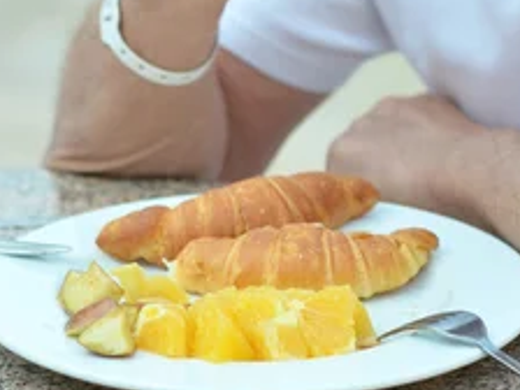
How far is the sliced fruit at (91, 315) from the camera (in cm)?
147.5
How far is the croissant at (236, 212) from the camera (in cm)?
157.3
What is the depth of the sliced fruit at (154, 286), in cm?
151.9
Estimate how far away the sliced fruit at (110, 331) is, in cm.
146.0
